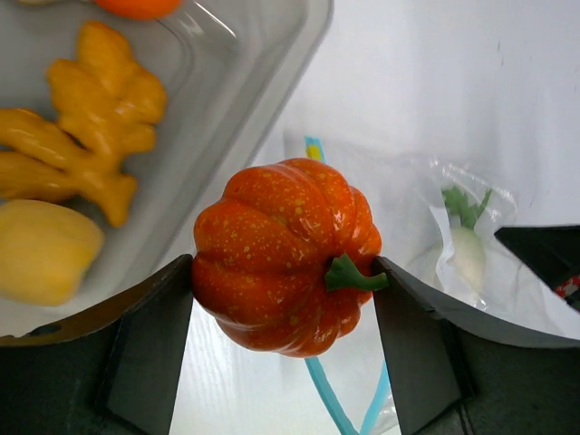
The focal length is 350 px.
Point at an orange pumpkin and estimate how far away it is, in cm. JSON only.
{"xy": [273, 227], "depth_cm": 12.4}
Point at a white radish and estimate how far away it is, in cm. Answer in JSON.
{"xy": [467, 255], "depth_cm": 42.2}
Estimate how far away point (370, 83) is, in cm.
36.3
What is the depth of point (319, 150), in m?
0.34
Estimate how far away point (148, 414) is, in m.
0.10
